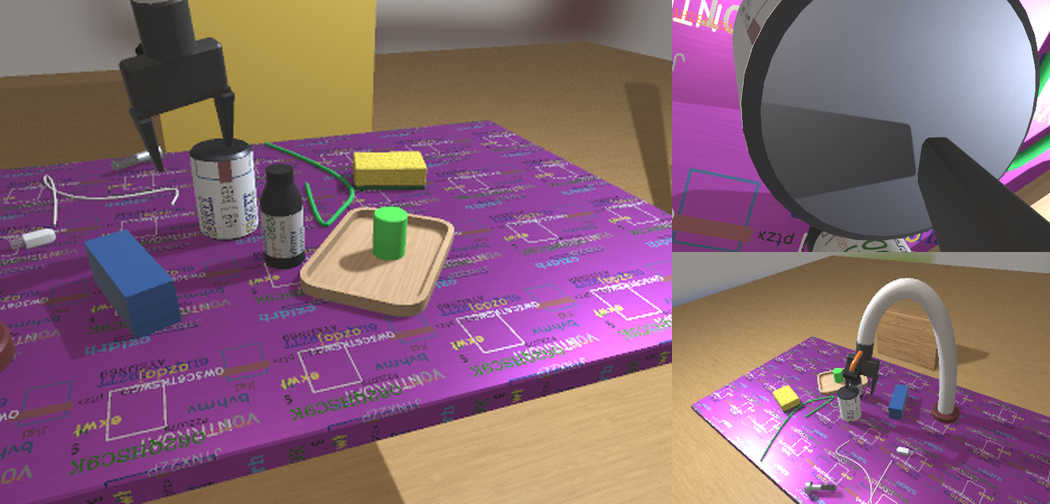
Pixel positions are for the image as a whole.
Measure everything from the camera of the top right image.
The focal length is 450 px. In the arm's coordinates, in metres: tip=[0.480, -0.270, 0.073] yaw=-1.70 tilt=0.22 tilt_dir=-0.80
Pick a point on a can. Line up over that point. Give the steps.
Can: at (879, 79)
Where the gripper would land: (735, 67)
Error right in the picture ≈ 0.030 m
Error up in the picture ≈ 0.018 m, after correcting for the viewing angle (in raw pixels, the point is below the landing spot)
Picture right, in the arm's axes = (cos(yaw), sin(yaw)) = (cos(-1.70), sin(-1.70)) = (-0.129, -0.992)
Picture up, in the arm's axes = (-sin(yaw), cos(yaw)) = (0.992, -0.129)
Move = error right × picture right + error up × picture up = 0.030 × (-0.129, -0.992) + 0.018 × (0.992, -0.129) = (0.014, -0.032) m
New position = tip + move = (0.480, -0.270) + (0.014, -0.032) = (0.494, -0.302) m
Distance to move = √(0.014² + (-0.032)²) = 0.035 m
Already lined up (within 0.02 m)? 0.035 ≥ 0.02, so no
